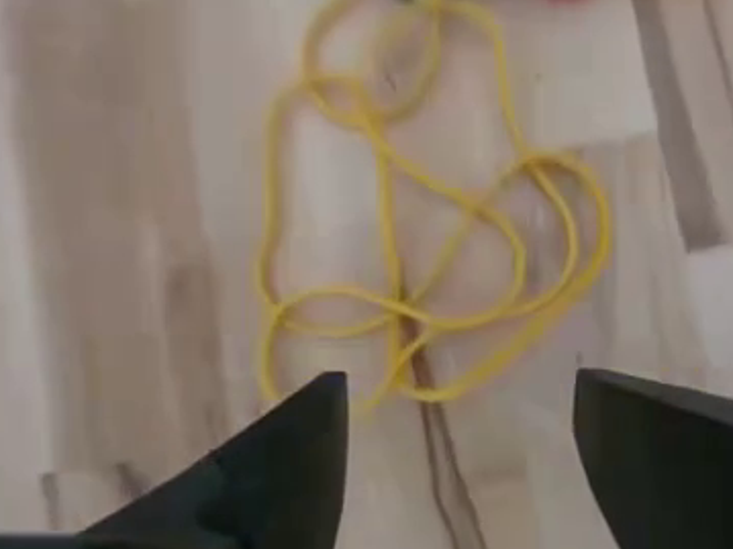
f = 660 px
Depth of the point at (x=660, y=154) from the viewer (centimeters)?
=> It's 15.9 centimeters away.
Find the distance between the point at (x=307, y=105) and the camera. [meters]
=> Roughly 0.176 meters from the viewpoint.
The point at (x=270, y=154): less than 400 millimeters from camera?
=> Yes.
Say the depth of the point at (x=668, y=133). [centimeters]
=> Somewhere near 15.8 centimeters.
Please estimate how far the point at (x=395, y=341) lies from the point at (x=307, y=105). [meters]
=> 0.067 meters or so.
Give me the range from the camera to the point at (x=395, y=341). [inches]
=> About 6.6 inches from the camera.
